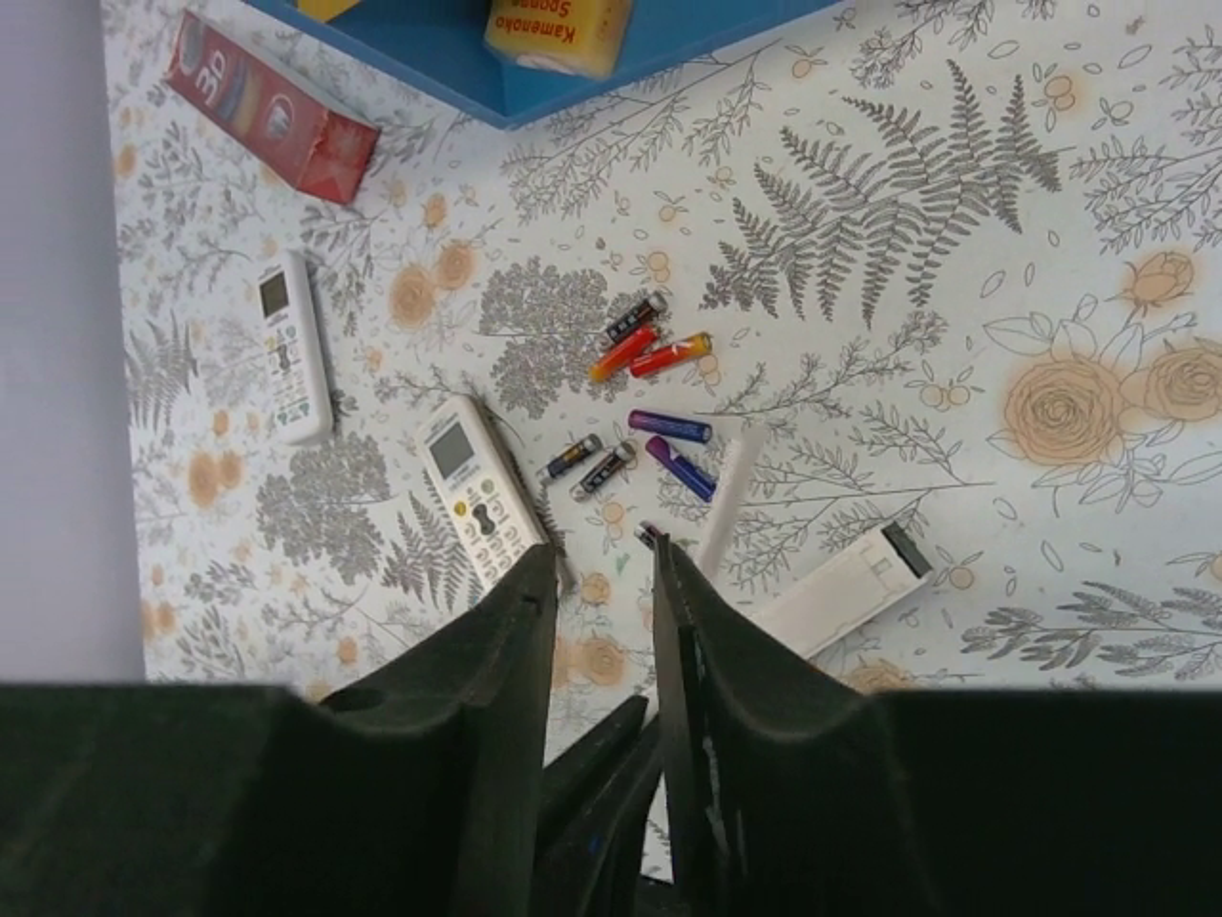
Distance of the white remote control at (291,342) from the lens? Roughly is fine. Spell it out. Fifty-one centimetres
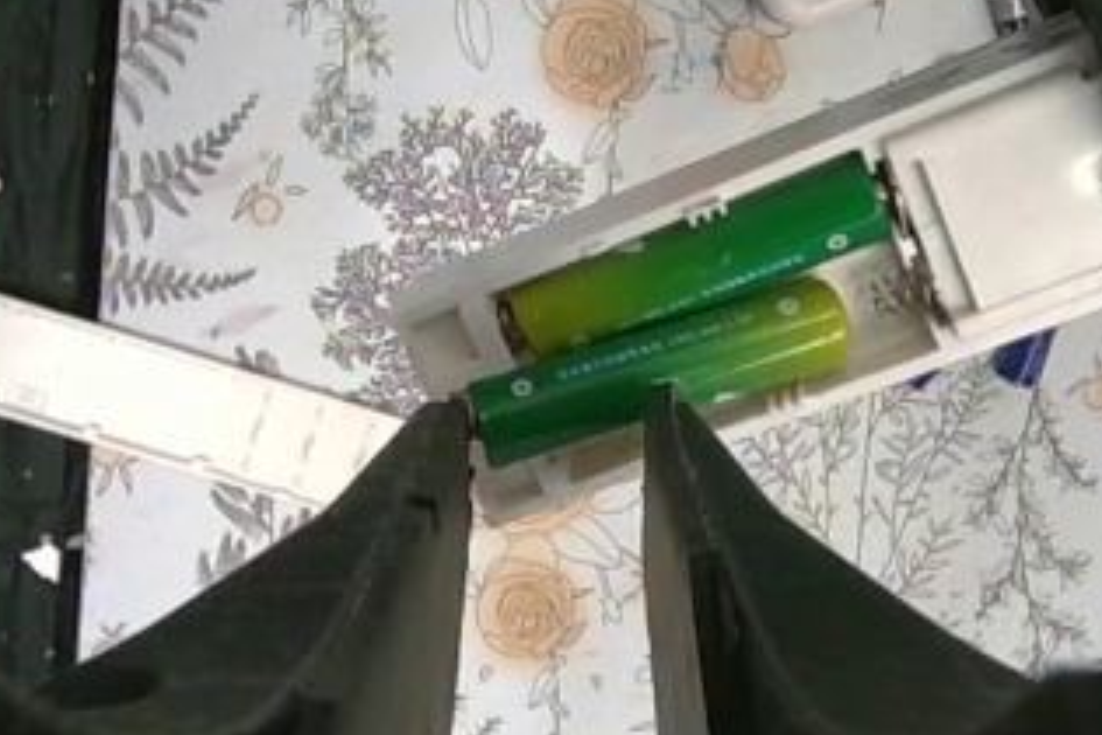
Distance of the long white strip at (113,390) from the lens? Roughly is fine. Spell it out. Thirty-four centimetres
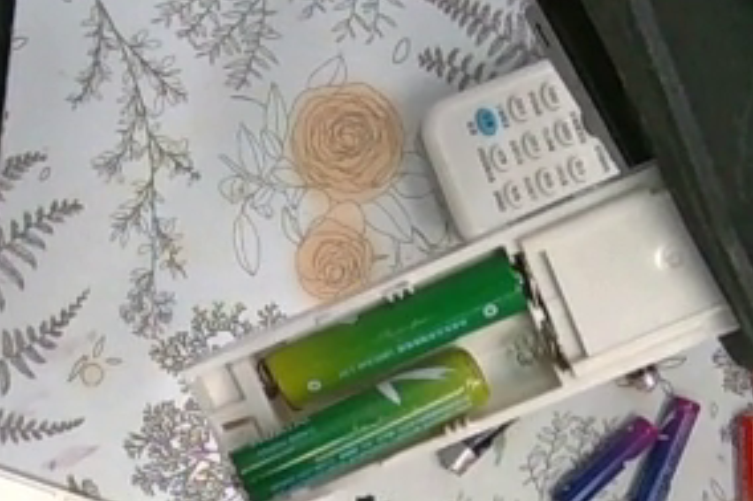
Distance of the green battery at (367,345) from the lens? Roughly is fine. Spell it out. Seventeen centimetres
